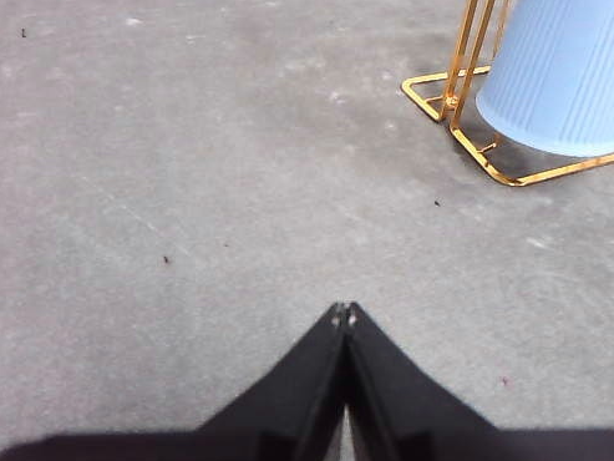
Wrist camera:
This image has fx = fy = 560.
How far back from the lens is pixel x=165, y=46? 0.41 metres
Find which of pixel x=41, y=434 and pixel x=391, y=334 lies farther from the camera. pixel x=391, y=334
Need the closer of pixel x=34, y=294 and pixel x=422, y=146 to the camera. pixel x=34, y=294
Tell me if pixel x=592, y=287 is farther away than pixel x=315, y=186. no
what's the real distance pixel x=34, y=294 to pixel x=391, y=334 0.15 metres
